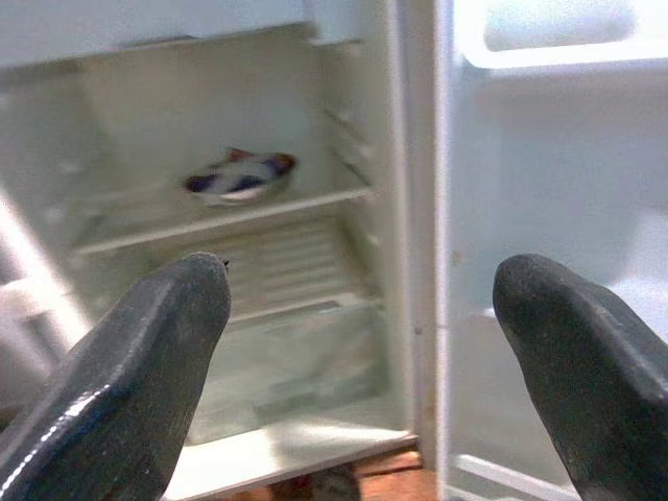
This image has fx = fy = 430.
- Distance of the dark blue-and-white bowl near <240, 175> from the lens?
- About 58.2 cm.
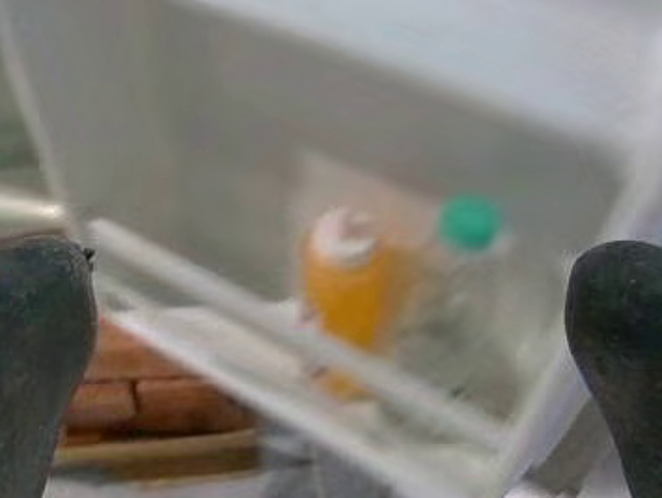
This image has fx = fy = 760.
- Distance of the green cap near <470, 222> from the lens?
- About 43.0 cm.
